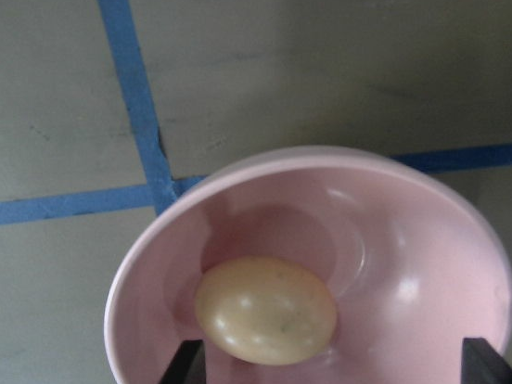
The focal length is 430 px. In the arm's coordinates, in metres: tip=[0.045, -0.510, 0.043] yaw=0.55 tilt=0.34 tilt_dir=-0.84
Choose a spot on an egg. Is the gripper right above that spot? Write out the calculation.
Egg: pixel (262, 308)
Where the gripper would land: (325, 321)
Gap right in the image ≈ -0.025 m
Gap up in the image ≈ 0.011 m
Image right, in the arm's axes = (cos(yaw), sin(yaw)) = (cos(0.55), sin(0.55)) = (0.853, 0.523)
Image up, in the arm's axes = (-sin(yaw), cos(yaw)) = (-0.523, 0.853)
Move = gap right × image right + gap up × image up = -0.025 × (0.853, 0.523) + 0.011 × (-0.523, 0.853) = (-0.027, -0.004) m
New position = tip + move = (0.045, -0.510) + (-0.027, -0.004) = (0.018, -0.514) m
Length of the move = √((-0.027)² + (-0.004)²) = 0.027 m
Lined up (within 0.02 m)? 0.027 ≥ 0.02, so no
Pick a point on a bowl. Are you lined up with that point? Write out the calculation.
Bowl: pixel (413, 266)
Where the gripper would land: (325, 321)
Gap right in the image ≈ 0.037 m
Gap up in the image ≈ 0.017 m
Image right, in the arm's axes = (cos(yaw), sin(yaw)) = (cos(0.55), sin(0.55)) = (0.853, 0.523)
Image up, in the arm's axes = (-sin(yaw), cos(yaw)) = (-0.523, 0.853)
Move = gap right × image right + gap up × image up = 0.037 × (0.853, 0.523) + 0.017 × (-0.523, 0.853) = (0.023, 0.034) m
New position = tip + move = (0.045, -0.510) + (0.023, 0.034) = (0.068, -0.476) m
Length of the move = √(0.023² + 0.034²) = 0.041 m
Lined up (within 0.02 m)? 0.041 ≥ 0.02, so no
